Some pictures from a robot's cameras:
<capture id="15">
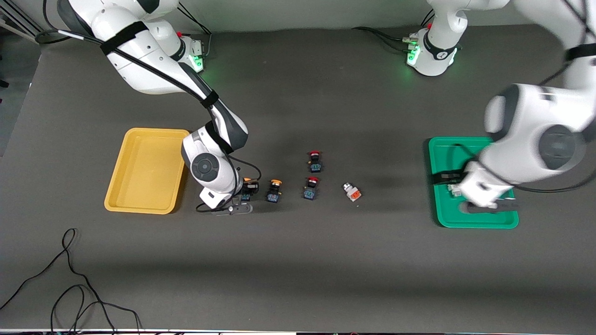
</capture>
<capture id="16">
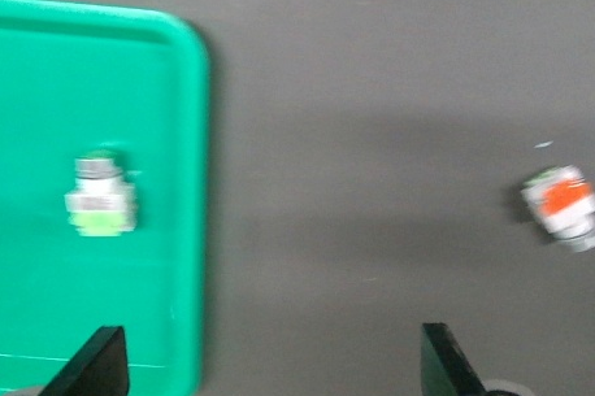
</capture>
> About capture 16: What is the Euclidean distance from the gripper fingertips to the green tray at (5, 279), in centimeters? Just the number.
35.6
